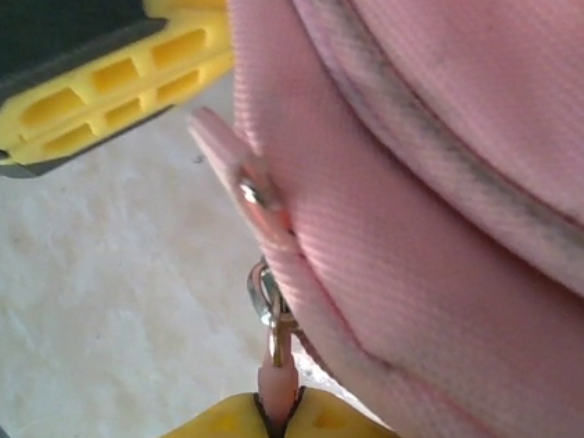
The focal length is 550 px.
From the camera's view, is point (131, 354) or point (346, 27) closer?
point (346, 27)

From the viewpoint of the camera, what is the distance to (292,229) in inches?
2.59

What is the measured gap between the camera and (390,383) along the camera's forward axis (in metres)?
0.06

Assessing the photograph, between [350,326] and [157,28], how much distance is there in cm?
4.9

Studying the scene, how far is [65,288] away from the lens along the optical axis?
26.0cm

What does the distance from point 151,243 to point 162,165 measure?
3.3 centimetres

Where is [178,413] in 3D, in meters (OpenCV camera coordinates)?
(-0.046, 0.078, 0.217)

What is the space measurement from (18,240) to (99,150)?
78 mm

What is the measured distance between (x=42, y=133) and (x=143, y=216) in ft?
0.48

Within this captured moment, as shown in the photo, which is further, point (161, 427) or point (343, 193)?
point (161, 427)

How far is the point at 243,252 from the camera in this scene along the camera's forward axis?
203 millimetres

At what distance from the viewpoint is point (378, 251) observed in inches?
2.33

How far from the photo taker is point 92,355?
247 mm

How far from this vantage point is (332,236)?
0.06 meters

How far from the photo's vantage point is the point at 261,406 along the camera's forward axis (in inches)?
3.35

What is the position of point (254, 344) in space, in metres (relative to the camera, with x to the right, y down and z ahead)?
(-0.014, 0.046, 0.199)

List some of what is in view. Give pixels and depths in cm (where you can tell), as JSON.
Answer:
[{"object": "metal slider", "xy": [268, 295]}, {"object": "backpack", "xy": [469, 160], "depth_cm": 5.9}]

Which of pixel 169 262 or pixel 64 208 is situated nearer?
pixel 169 262
